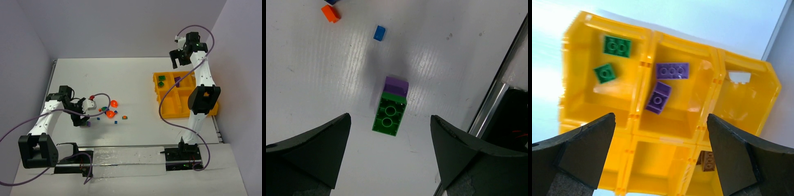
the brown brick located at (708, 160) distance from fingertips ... 29.7 cm
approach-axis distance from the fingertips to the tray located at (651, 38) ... 15.8 cm
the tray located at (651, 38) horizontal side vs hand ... left
